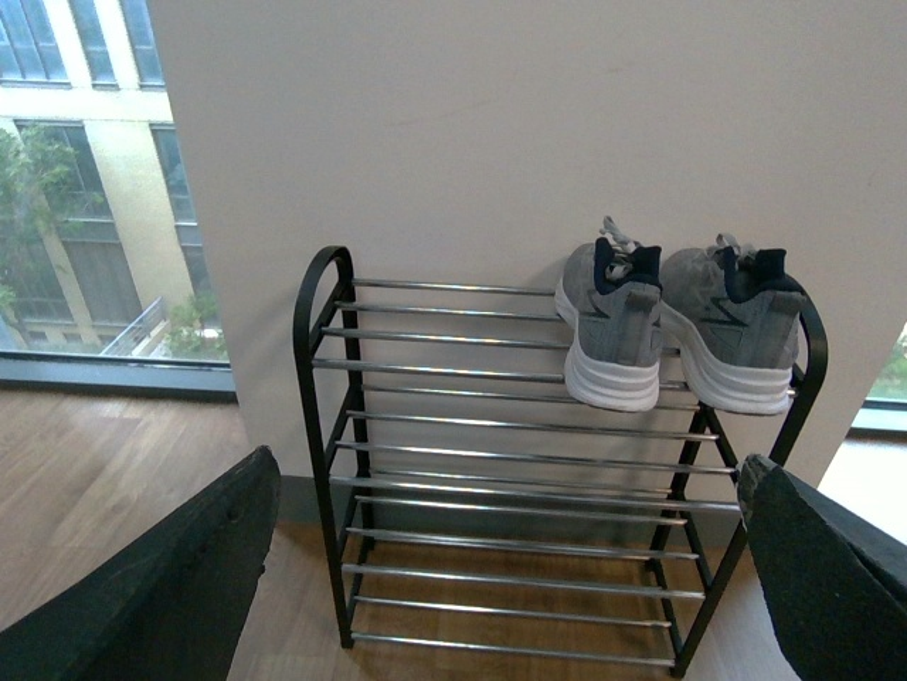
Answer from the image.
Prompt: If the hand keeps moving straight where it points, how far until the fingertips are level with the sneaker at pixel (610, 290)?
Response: The sneaker at pixel (610, 290): 33.8 cm.

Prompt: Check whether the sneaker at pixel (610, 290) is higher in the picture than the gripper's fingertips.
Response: Yes.

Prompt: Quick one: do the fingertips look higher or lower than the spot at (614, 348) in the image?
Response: In the image, the fingertips appear lower than the spot at (614, 348).

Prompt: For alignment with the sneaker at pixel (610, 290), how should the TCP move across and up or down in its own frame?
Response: You'd move 11.8 cm to the right and 11.8 cm down.

